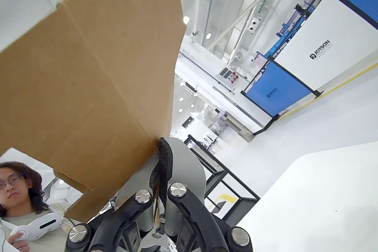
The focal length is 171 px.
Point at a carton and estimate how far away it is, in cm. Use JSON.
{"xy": [72, 71], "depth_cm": 6.1}
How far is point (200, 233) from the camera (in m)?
0.069
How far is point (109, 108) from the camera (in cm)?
8.0
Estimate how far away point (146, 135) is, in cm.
10.8
